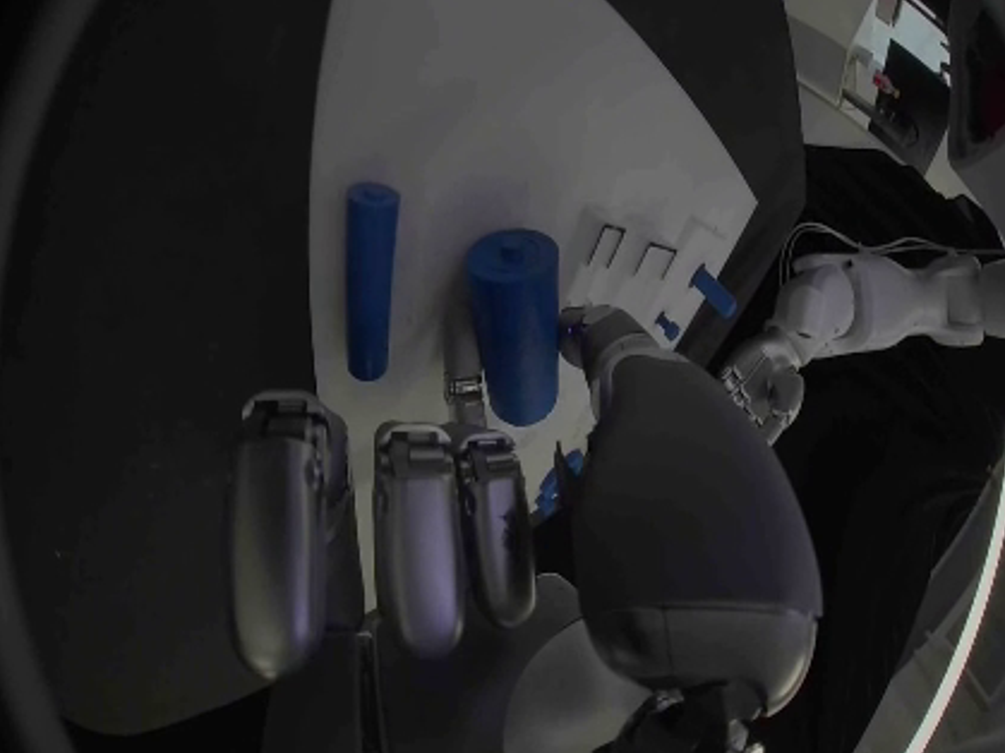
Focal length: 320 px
What's the overall length of the cylinder at 370,209 in cm? Tell me briefly.
Answer:
Looks like 4.9 cm.
How much distance separates the camera from the cylinder at 370,209 in cm? Tell me briefly.
Answer:
6.9 cm.
